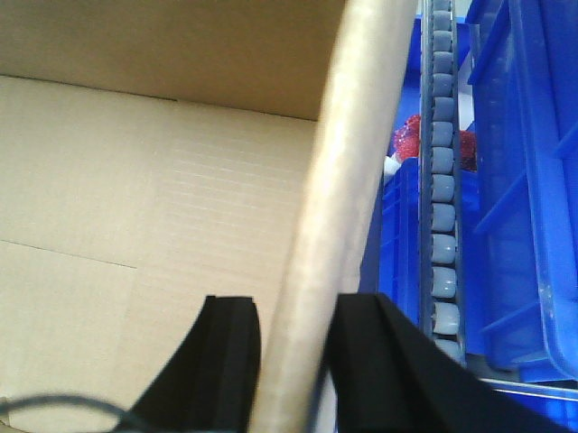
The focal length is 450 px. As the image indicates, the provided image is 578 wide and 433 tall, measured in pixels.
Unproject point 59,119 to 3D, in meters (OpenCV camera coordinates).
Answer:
(-0.183, -0.067, 0.361)

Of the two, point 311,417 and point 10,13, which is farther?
point 10,13

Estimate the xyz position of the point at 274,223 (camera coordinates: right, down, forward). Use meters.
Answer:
(-0.010, 0.015, 0.320)

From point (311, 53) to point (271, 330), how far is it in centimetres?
17.9

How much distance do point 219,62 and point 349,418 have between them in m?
0.235

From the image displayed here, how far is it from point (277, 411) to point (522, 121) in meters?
0.285

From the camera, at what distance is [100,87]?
13.91 inches

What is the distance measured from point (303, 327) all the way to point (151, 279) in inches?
9.99

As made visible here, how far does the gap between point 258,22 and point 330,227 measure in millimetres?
159

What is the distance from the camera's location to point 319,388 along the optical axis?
0.101m

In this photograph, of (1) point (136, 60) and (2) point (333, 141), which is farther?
(1) point (136, 60)

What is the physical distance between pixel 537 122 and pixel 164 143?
0.855 ft

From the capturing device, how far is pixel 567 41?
293mm

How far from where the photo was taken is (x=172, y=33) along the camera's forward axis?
10.02 inches

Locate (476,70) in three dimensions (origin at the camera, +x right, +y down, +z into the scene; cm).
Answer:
(20.6, -14.4, 49.2)

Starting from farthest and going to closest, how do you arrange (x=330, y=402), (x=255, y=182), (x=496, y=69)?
(x=496, y=69)
(x=255, y=182)
(x=330, y=402)

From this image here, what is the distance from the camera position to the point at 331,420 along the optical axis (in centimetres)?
12.4

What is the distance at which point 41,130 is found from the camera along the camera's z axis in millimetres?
361

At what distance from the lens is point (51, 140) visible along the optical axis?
358 millimetres

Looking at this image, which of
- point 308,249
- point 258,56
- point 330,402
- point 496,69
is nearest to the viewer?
point 308,249

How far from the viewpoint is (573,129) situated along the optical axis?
0.255 meters

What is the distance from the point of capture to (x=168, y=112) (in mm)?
349
